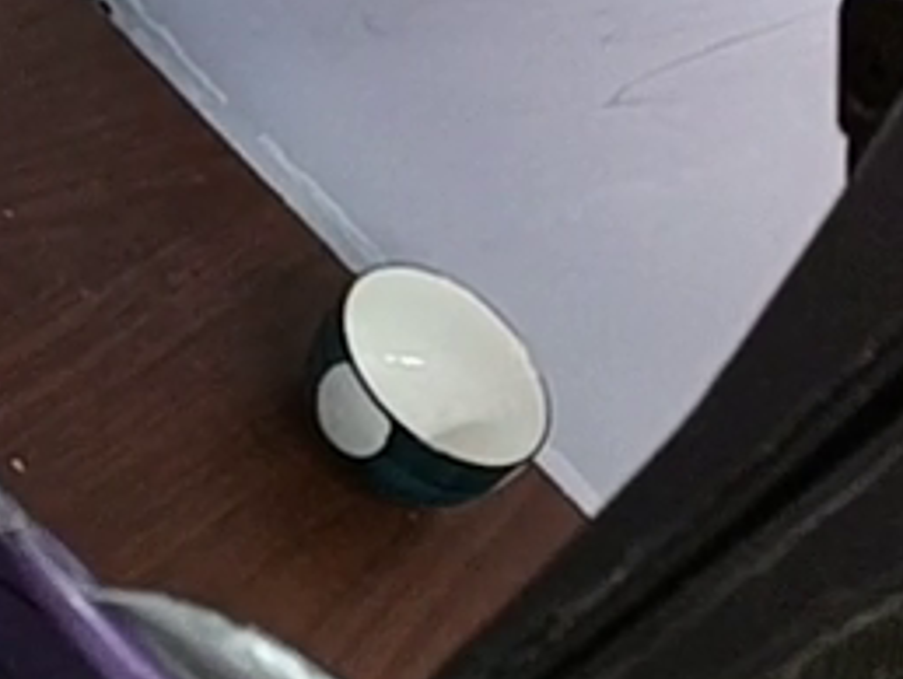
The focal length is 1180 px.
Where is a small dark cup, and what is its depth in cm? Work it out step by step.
Position in the image: (428, 393)
Edges: (337, 304), (510, 477)
Size in the image = √((510 - 337)² + (477 - 304)²) = 245 px
True size ≈ 10.6 cm
Depth = focal length · true size / size in the image = 1180 · 10.6 / 245 = 51.1 cm
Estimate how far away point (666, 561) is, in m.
0.079
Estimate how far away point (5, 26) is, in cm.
58.8
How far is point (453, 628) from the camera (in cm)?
51.4
